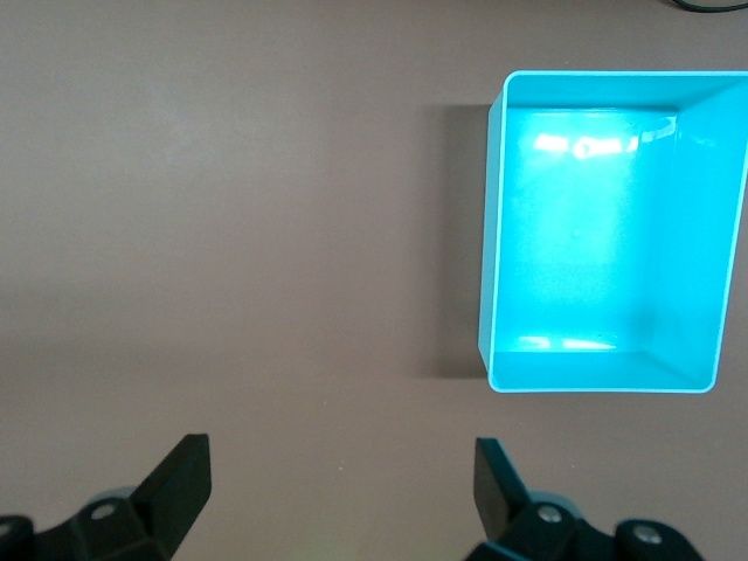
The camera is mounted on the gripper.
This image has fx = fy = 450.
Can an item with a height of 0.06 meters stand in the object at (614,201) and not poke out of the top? Yes
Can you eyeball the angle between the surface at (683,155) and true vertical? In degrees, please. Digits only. 5
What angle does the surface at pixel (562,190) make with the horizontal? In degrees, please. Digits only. 0
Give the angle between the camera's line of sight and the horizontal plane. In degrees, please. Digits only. 80
